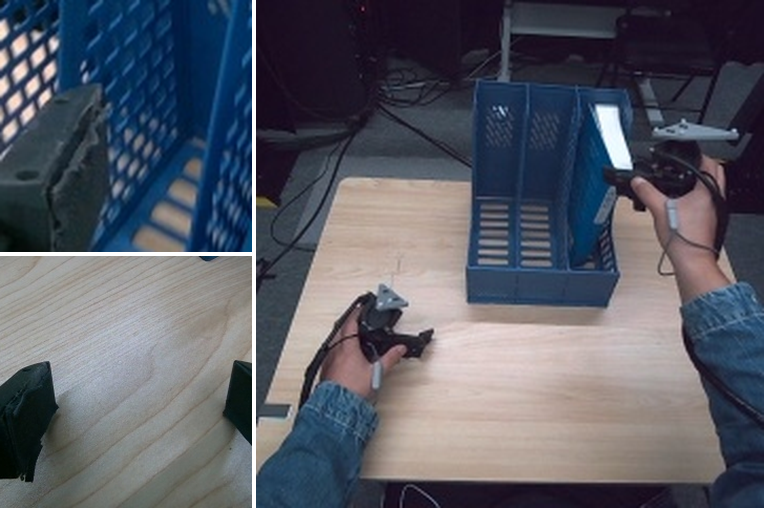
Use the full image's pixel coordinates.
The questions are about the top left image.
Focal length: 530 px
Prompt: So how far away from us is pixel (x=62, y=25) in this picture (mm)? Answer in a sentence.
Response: In camera coordinates, pixel (x=62, y=25) has a depth of 249 mm.

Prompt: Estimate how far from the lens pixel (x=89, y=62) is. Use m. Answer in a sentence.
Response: The estimated depth of pixel (x=89, y=62) from the camera is 0.286 m.

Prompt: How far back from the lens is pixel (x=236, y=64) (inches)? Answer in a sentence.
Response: The camera is separated from pixel (x=236, y=64) by 8.2 in.

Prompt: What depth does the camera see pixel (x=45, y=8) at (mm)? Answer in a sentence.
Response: Pixel (x=45, y=8) lies at roughly 362 mm from the camera.

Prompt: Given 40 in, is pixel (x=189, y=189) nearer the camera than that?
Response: Yes

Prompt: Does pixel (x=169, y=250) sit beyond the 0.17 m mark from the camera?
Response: Yes

